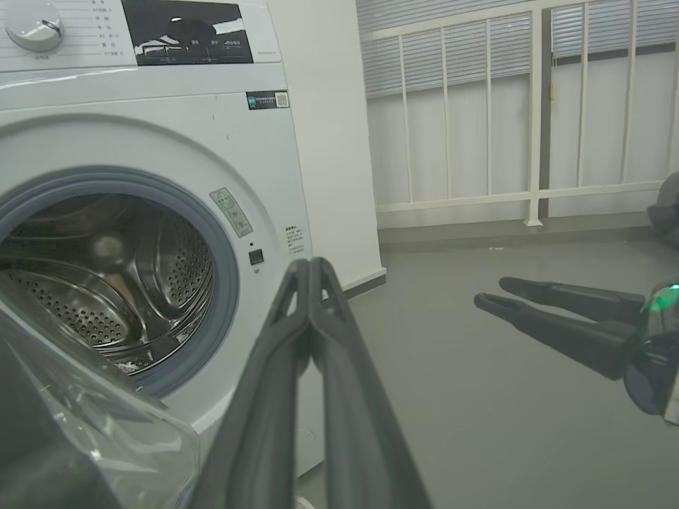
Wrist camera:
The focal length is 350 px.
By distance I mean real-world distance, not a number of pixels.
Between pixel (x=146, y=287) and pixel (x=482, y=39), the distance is 1.793 meters.
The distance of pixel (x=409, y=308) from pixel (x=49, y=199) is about 1.134 meters.
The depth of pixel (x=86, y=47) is 0.376 meters.
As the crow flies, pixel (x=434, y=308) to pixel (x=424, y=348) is 0.251 meters.
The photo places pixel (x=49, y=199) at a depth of 0.389 meters.
